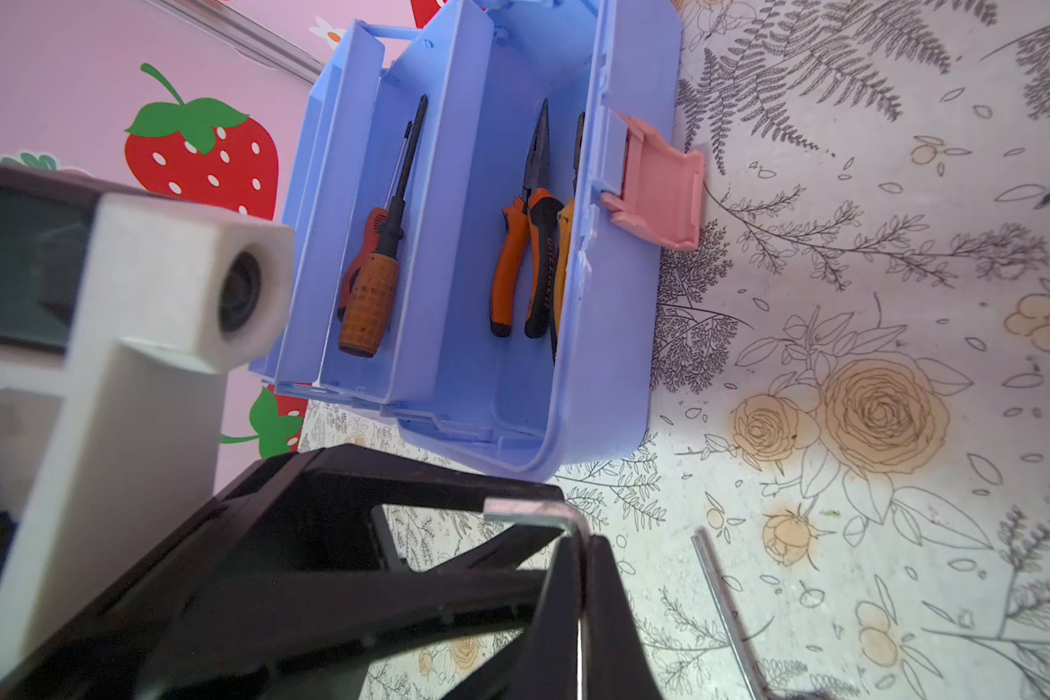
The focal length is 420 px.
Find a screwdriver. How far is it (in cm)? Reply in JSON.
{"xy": [371, 303], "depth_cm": 27.2}
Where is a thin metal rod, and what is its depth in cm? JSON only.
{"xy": [194, 12], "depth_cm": 56.7}
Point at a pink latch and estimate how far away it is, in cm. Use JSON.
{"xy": [659, 210], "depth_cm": 20.4}
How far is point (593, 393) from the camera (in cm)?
17.5
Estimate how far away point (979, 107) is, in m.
0.148
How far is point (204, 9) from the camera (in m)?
0.572
